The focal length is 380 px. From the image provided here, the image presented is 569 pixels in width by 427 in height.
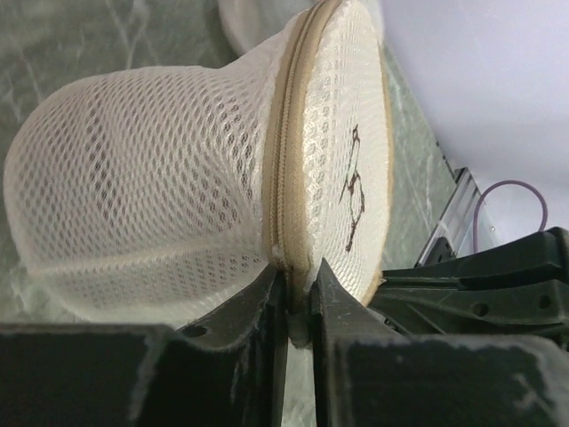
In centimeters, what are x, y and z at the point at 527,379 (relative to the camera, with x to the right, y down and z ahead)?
(2.0, 1.4, 3.0)

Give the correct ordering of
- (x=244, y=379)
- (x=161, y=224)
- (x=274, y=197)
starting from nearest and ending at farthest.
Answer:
(x=244, y=379) → (x=274, y=197) → (x=161, y=224)

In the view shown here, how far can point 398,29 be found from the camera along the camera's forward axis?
2.065ft

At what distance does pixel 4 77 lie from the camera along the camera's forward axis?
0.910ft

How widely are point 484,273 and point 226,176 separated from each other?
0.559 feet

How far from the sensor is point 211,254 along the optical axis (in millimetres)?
135

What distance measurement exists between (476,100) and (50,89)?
602mm

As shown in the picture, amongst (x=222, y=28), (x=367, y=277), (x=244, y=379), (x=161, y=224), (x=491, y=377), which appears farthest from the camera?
(x=222, y=28)

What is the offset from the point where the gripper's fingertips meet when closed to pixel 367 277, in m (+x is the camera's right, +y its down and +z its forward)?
(0.038, 0.016, 0.055)

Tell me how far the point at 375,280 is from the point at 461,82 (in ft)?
1.744

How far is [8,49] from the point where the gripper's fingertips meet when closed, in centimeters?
27.1

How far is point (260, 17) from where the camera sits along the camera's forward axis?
13.32 inches

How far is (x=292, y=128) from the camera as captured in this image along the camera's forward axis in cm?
11.3

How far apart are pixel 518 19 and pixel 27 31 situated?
0.588 m

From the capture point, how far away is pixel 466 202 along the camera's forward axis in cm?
68.6

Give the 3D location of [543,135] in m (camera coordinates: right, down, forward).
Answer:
(0.424, -0.128, 0.590)

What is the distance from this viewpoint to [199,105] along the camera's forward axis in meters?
0.128

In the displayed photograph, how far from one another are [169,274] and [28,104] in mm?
218

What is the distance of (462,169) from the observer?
717 millimetres

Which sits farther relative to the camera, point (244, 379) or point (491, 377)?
point (244, 379)

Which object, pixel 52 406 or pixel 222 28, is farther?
pixel 222 28

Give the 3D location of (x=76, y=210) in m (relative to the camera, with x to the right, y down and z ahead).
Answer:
(-0.073, -0.001, 0.141)

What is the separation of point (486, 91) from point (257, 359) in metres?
0.669

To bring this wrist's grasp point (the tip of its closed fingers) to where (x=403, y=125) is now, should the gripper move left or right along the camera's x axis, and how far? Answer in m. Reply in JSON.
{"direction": "right", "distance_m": 0.182}

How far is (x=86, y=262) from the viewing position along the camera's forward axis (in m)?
0.147

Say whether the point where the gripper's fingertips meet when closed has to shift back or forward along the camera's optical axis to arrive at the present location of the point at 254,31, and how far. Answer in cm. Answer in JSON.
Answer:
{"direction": "forward", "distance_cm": 19.7}
